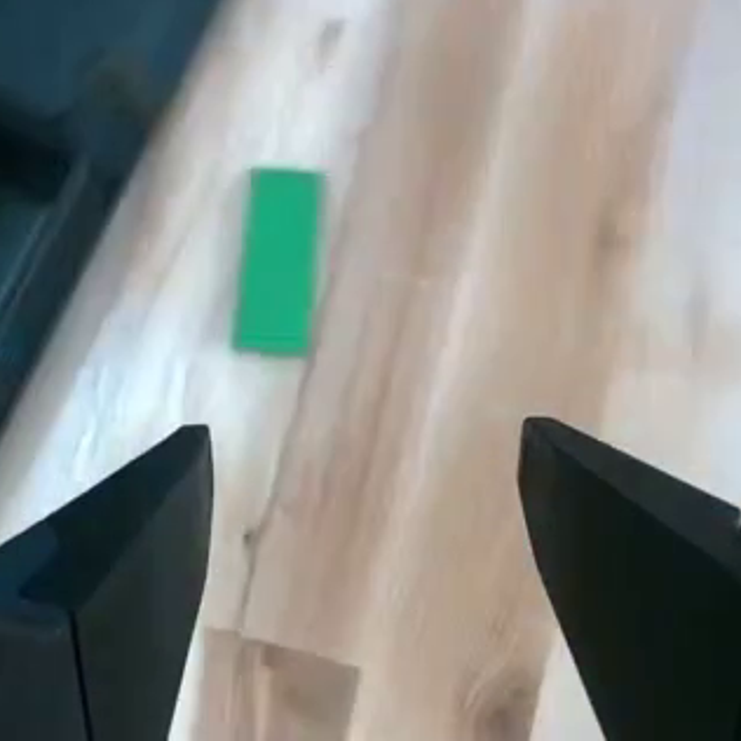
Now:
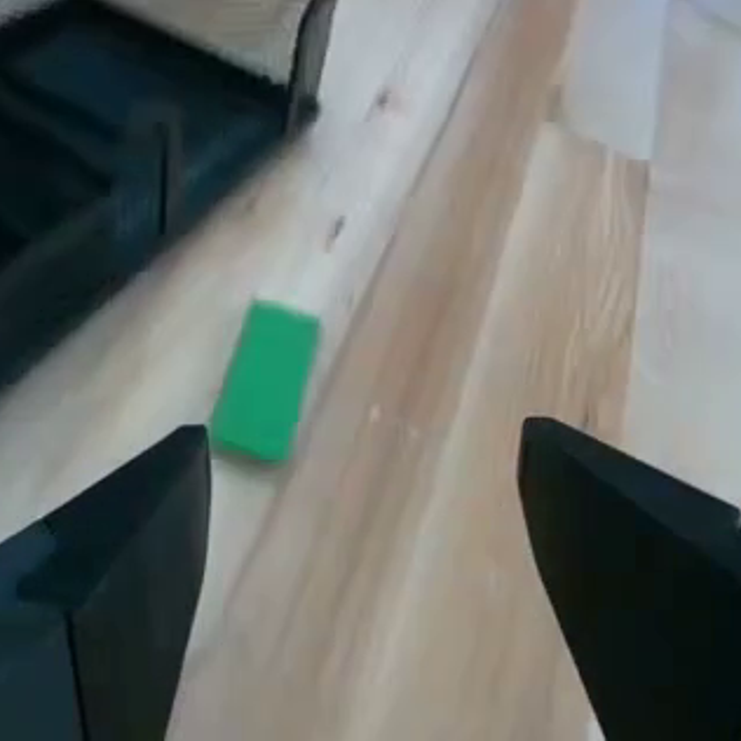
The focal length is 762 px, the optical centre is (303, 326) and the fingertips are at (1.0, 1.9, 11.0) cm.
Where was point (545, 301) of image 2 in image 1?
[567, 78]
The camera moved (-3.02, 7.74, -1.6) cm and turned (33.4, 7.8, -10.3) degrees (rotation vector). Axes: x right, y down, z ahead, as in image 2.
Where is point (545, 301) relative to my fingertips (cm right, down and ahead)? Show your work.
Match in image 1: (567, 78)
Lens distortion: small
Without the rotation = (567, 78) rotated by (-33.4, -7.8, 10.3) degrees = (452, 575)
Disparity in y = 575 - 301 = 274 px
Pixels from centre = 575 - 326 = 249 px
Depth = (focal length · move down - pixels from centre · move ahead) / disparity = (762 · 7.74 - 249 · (-1.6)) / 274 = (5897.88 - (-398.4)) / 274 = 6296.28 / 274 = 23.0 cm
Right of the camera = (x - centre x) · depth / focal length = (545 - 303) · 23.0 / 762 = 7.3 cm
Down from the camera = (y - centre y) · depth / focal length = (301 - 326) · 23.0 / 762 = -0.8 cm
Offset = (right, down, depth) - fingertips = (7.3, -0.8, 23.0) - (1.0, 1.9, 11.0) = (6.3, -2.7, 12.0) cm
If I closed now, would that point be between the fingertips? no
